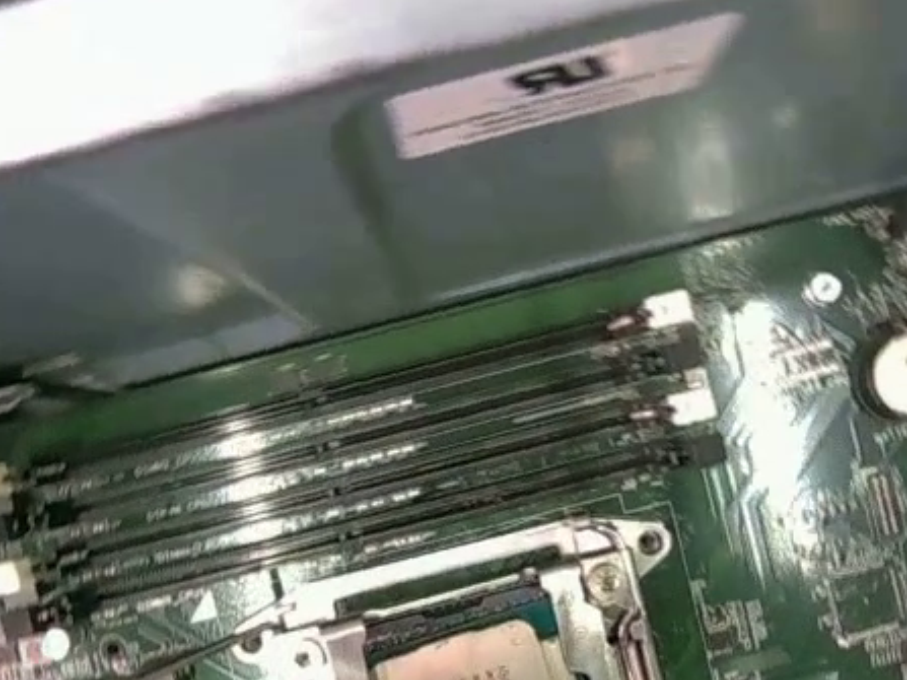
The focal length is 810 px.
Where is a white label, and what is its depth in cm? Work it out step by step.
Pixel: (660, 63)
Opposite edges: (392, 129), (725, 46)
Apparent size = √((725 − 392)² + (129 − 46)²) = 343 px
True size ≈ 3.2 cm
Distance from the camera = focal length × true size / apparent size = 810 × 3.2 / 343 = 7.6 cm
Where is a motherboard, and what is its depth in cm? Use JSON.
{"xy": [715, 502], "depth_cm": 18.6}
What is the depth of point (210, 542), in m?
0.186
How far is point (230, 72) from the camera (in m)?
0.061
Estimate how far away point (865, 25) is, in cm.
7.8
